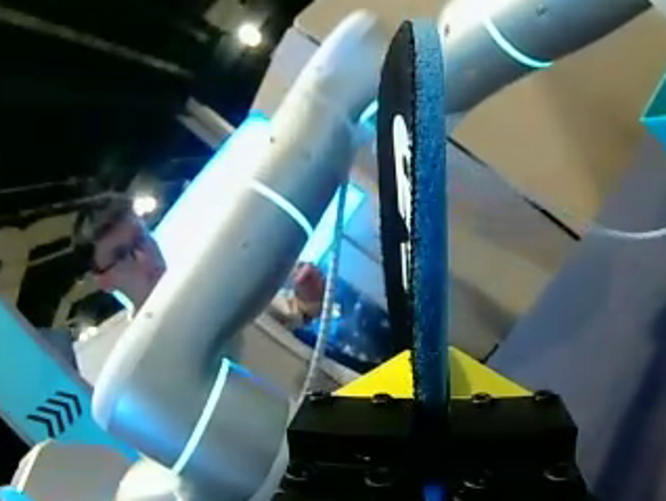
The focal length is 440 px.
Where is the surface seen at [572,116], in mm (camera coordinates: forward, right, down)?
(1800, 1129, -628)

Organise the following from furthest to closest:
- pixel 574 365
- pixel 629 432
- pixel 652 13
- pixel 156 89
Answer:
pixel 156 89 → pixel 652 13 → pixel 574 365 → pixel 629 432

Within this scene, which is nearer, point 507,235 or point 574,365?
point 574,365

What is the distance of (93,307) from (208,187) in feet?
16.87

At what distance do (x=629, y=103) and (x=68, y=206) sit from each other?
650.8cm

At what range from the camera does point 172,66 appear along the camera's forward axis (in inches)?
202.22

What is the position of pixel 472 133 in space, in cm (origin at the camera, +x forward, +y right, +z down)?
(172.9, 57.6, -48.9)

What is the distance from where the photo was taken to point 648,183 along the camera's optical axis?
2.316 ft

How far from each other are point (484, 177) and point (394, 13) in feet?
2.78

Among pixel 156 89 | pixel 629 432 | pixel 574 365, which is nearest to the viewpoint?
pixel 629 432

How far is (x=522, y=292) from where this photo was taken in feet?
6.57

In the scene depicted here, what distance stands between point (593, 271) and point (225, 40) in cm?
573.4

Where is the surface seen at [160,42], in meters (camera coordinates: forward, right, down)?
(4.679, -2.237, -2.376)

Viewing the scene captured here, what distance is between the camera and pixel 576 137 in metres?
1.79

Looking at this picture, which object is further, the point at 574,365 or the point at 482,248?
the point at 482,248

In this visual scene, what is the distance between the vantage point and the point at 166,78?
206.27 inches

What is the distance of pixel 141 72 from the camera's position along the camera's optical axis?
16.053ft

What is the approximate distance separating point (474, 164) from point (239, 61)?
4.82 m

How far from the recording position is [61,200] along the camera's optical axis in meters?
5.32

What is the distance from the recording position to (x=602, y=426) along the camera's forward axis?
1.646ft

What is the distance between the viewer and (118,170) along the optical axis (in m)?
5.82

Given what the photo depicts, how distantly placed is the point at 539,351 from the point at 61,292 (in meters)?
6.79
